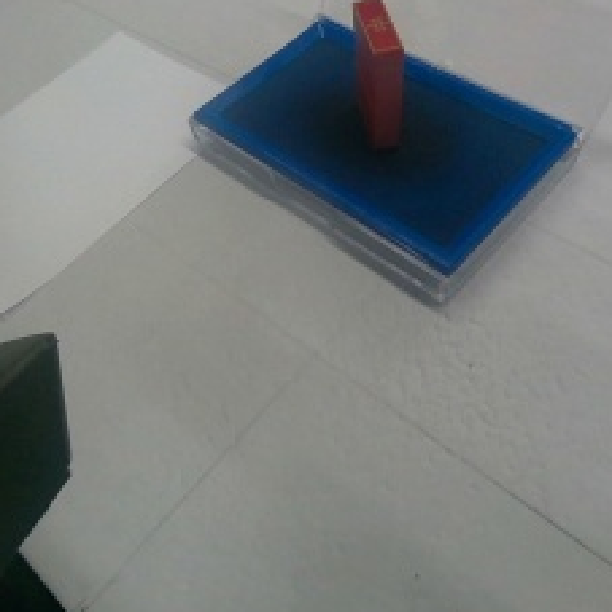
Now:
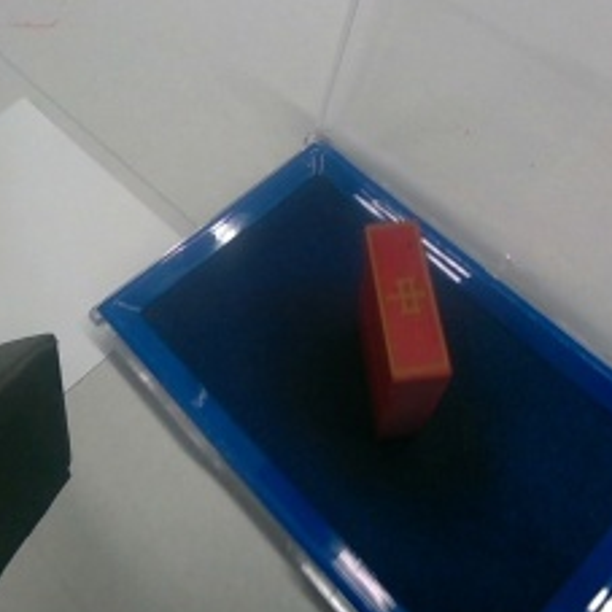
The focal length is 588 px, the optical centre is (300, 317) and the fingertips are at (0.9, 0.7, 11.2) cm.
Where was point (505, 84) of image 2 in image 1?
out of view
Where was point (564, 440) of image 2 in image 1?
[485, 138]
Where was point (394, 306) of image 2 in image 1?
[371, 29]
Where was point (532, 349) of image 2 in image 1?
[462, 100]
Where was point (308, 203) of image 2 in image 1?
[318, 52]
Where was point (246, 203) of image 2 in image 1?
[278, 56]
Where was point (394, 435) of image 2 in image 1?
[385, 146]
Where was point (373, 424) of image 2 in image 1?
[370, 139]
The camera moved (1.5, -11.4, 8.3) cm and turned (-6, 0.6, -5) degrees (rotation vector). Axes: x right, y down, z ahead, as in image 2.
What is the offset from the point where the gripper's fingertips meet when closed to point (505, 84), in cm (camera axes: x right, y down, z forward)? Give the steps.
Same point in image 1: out of view, so can't triangulate
Estimated depth ≈ 20.4 cm
Right of the camera = (x - centre x) · depth / focal length = (505 - 300) · 20.4 / 588 = 7.1 cm
Down from the camera = (y - centre y) · depth / focal length = (84 - 317) · 20.4 / 588 = -8.1 cm
From the fingertips = (right, down, depth) - fingertips = (7.1, -8.1, 20.4) - (0.9, 0.7, 11.2) = (6.2, -8.8, 9.2) cm
Between the fingers? no
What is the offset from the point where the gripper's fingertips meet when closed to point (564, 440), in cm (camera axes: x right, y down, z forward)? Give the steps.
Same point in image 1: (485, 138)
Lens distortion: small
Corrected for the turn = (485, 138) rotated by (6, -0.6, 5) degrees = (503, 87)
Shift in y = 87 - 440 = -353 px
Pixels from centre = 87 - 317 = -230 px
Depth = (focal length · move down - pixels from centre · move ahead) / shift = (588 · (-11.4) - (-230) · 8.3) / (-353) = (-6703.2 - (-1909)) / (-353) = -4794.2 / (-353) = 13.6 cm
Right of the camera = (x - centre x) · depth / focal length = (564 - 300) · 13.6 / 588 = 6.1 cm
Down from the camera = (y - centre y) · depth / focal length = (440 - 317) · 13.6 / 588 = 2.8 cm
From the fingertips = (right, down, depth) - fingertips = (6.1, 2.8, 13.6) - (0.9, 0.7, 11.2) = (5.2, 2.1, 2.4) cm
Between the fingers? no
